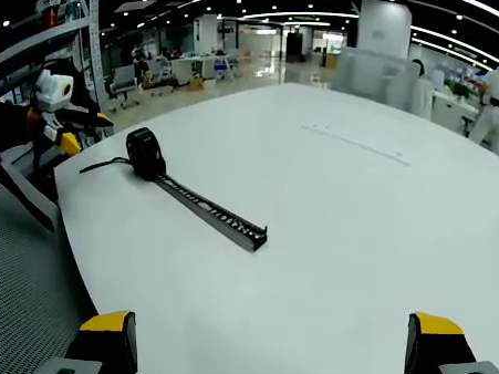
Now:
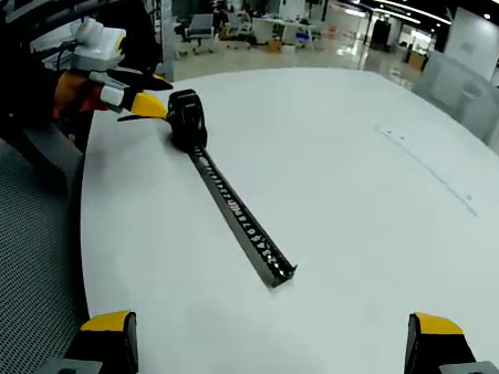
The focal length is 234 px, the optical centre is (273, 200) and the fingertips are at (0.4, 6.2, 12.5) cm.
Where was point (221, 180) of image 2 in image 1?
[187, 191]
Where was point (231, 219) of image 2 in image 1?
[206, 216]
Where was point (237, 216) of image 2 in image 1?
[209, 211]
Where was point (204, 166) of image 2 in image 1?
[169, 186]
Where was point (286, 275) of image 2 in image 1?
[261, 238]
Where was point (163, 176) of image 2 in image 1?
[136, 202]
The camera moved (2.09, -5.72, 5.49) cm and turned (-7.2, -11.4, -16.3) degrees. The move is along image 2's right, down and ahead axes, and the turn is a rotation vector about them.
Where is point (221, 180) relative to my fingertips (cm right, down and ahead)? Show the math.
Same point in image 1: (187, 191)
Lens distortion: small
With the camera's turn undone = (187, 191) rotated by (7.2, 11.4, 16.3) degrees = (245, 146)
Disparity in y = 146 − 180 = -34 px
Pixels from centre = 146 − 200 = -54 px
Depth = (focal length × move down − pixels from centre × move ahead) ÷ disparity = (234 × (-5.72) − (-54) × 5.49) ÷ (-34) = (-1338.48 − (-296.46)) ÷ (-34) = -1042.02 ÷ (-34) = 30.6 cm
Right of the camera = (x − centre x) × depth ÷ focal length = (221 − 273) × 30.6 ÷ 234 = -6.8 cm
Down from the camera = (y − centre y) × depth ÷ focal length = (180 − 200) × 30.6 ÷ 234 = -2.6 cm
Offset = (right, down, depth) − fingertips = (-6.8, -2.6, 30.6) − (0.4, 6.2, 12.5) = (-7.2, -8.8, 18.1) cm
If I closed now, would that point be between the fingertips? no
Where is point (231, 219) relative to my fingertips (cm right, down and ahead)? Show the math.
Same point in image 1: (206, 216)
Lens distortion: small
With the camera's turn undone = (206, 216) rotated by (7.2, 11.4, 16.3) degrees = (256, 174)
Disparity in y = 174 − 219 = -45 px
Pixels from centre = 174 − 200 = -26 px
Depth = (focal length × move down − pixels from centre × move ahead) ÷ disparity = (234 × (-5.72) − (-26) × 5.49) ÷ (-45) = (-1338.48 − (-142.74)) ÷ (-45) = -1195.74 ÷ (-45) = 26.6 cm
Right of the camera = (x − centre x) × depth ÷ focal length = (231 − 273) × 26.6 ÷ 234 = -4.8 cm
Down from the camera = (y − centre y) × depth ÷ focal length = (219 − 200) × 26.6 ÷ 234 = 2.2 cm
Offset = (right, down, depth) − fingertips = (-4.8, 2.2, 26.6) − (0.4, 6.2, 12.5) = (-5.2, -4.0, 14.1) cm
If I closed now, would that point be between the fingertips? no
